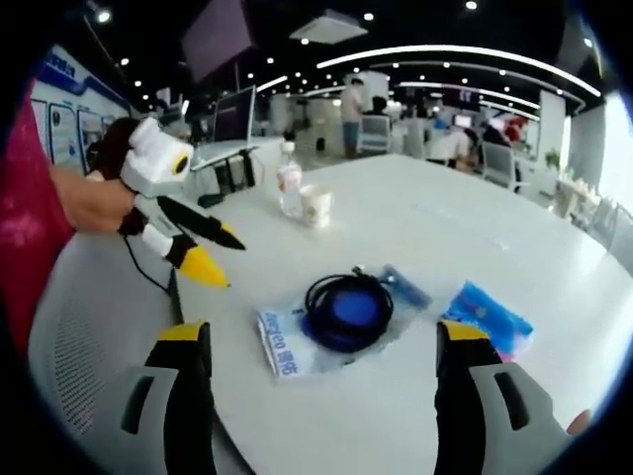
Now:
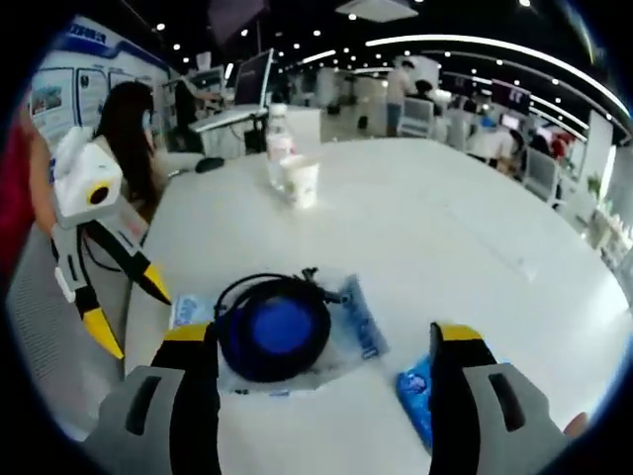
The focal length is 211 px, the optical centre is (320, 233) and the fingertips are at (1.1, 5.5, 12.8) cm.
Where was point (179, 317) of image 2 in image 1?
[269, 327]
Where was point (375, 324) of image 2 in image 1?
[417, 288]
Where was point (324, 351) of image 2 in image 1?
[392, 315]
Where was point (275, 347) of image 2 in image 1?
[358, 323]
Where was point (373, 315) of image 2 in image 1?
[414, 284]
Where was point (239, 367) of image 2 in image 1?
[338, 346]
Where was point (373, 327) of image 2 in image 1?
[416, 290]
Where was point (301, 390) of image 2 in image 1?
[388, 343]
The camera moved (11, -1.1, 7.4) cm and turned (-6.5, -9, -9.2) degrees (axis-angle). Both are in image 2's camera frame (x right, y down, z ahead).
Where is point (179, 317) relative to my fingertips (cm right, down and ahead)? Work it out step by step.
Match in image 1: (269, 327)
Lens distortion: too large to triangulate
Estimated depth ≈ 17.2 cm
Right of the camera ≈ -14.8 cm
Down from the camera ≈ 8.8 cm
Offset = (right, down, depth) - fingertips = (-14.8, 8.8, 17.2) - (1.1, 5.5, 12.8) = (-15.9, 3.3, 4.4) cm
Would closing now pinch that exact spot? no
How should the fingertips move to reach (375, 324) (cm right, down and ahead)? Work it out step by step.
Match in image 1: (417, 288)
Lens distortion: too large to triangulate
Estimated depth ≈ 16.9 cm
Right of the camera ≈ 4.8 cm
Down from the camera ≈ 8.0 cm
Offset = (right, down, depth) - fingertips = (4.8, 8.0, 16.9) - (1.1, 5.5, 12.8) = (3.7, 2.5, 4.1) cm
Would closing now pinch that exact spot? no
